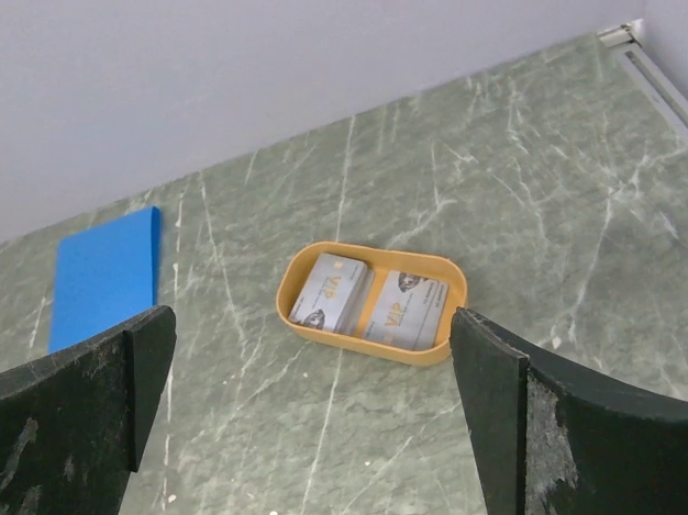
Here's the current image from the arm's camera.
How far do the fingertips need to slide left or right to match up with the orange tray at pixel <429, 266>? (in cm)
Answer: right 10.4 centimeters
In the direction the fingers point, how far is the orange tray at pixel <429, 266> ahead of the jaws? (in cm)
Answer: 22.3 centimeters
